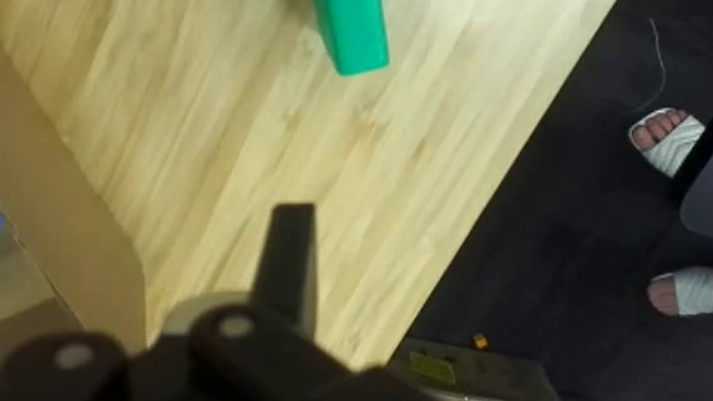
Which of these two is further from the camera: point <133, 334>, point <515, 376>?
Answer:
Point <515, 376> is further away.
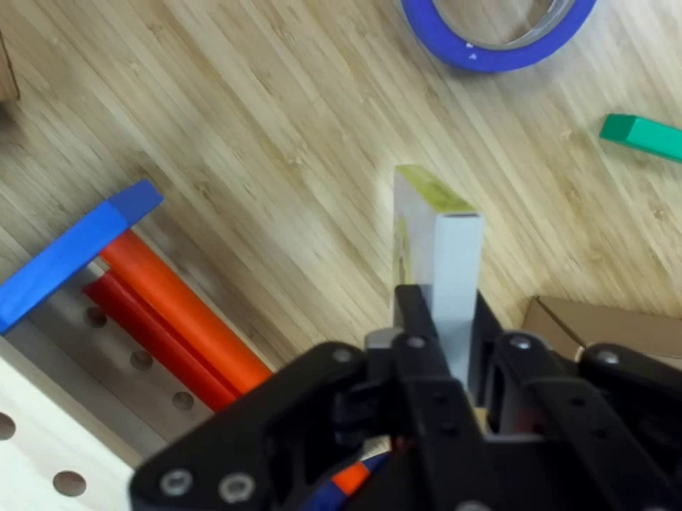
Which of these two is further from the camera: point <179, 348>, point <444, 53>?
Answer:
Point <179, 348> is further away.
